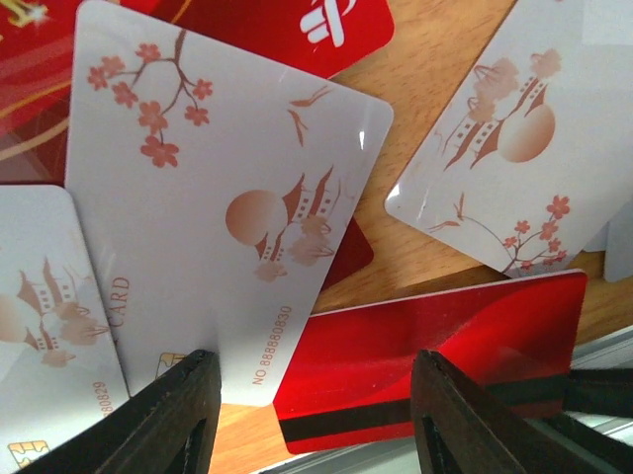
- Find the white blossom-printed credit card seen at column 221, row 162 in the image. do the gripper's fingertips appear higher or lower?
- The gripper's fingertips are lower in the image.
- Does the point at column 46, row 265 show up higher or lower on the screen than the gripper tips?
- The point at column 46, row 265 is higher in the picture.
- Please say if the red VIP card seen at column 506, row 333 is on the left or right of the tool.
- For the red VIP card seen at column 506, row 333, it's right.
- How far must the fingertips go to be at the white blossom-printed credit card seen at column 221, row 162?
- About 5.5 cm straight-line.
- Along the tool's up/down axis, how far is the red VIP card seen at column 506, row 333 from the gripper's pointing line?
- It's 0.2 cm up.
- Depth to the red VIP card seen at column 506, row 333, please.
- The red VIP card seen at column 506, row 333 sits about 10.5 cm away.
